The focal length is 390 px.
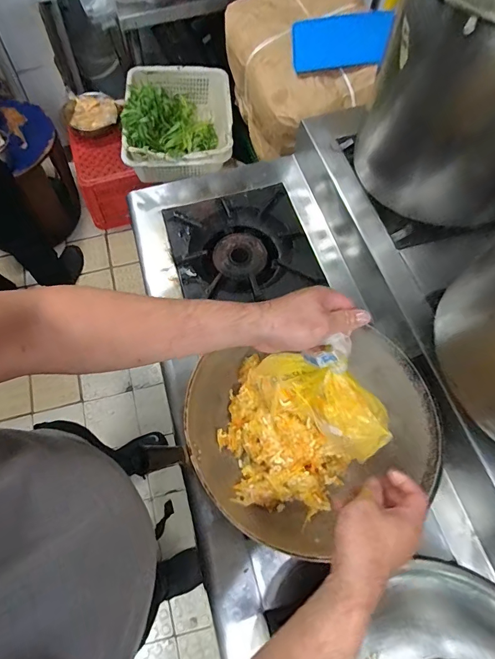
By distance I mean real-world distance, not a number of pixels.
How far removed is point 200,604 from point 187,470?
0.977 metres

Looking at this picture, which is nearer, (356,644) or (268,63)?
(356,644)

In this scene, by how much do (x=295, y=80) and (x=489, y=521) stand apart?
114.0cm

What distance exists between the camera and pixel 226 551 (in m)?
0.661

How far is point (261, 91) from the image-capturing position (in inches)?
45.57

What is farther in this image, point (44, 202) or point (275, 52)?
point (44, 202)

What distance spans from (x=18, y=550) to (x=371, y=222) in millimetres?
825

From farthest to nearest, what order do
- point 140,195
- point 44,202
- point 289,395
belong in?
point 44,202
point 140,195
point 289,395

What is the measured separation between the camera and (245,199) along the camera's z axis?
976 mm

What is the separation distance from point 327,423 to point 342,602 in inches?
8.34

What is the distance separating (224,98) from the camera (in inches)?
56.71

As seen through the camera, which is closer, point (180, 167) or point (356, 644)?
point (356, 644)

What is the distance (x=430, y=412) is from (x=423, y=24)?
23.67 inches

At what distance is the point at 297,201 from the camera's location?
100.4 cm

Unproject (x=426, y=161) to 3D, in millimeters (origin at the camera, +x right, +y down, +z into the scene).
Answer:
(311, -307, 755)

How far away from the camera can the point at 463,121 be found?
0.681 m

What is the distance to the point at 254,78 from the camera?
117.5 cm

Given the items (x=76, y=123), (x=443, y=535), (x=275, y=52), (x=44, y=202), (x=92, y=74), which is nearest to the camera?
(x=443, y=535)

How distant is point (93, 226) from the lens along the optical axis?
2.050m

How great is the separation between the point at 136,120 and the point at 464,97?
97.8 cm

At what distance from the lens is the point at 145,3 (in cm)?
128.3

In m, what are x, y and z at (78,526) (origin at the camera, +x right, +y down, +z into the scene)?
(-0.146, 0.166, 0.314)

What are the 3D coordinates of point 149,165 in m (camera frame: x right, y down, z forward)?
(-0.334, -0.543, 1.222)
